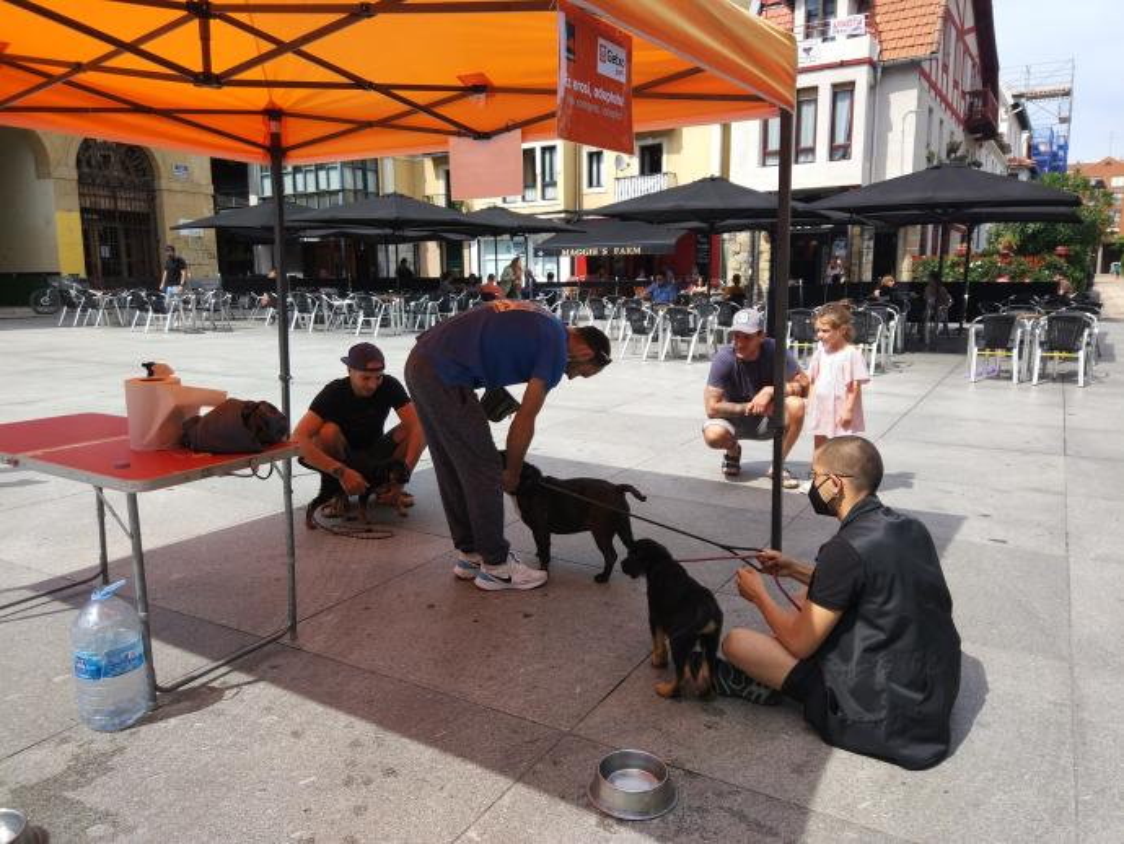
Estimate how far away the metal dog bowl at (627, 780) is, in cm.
236.9
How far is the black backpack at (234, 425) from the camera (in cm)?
303.5
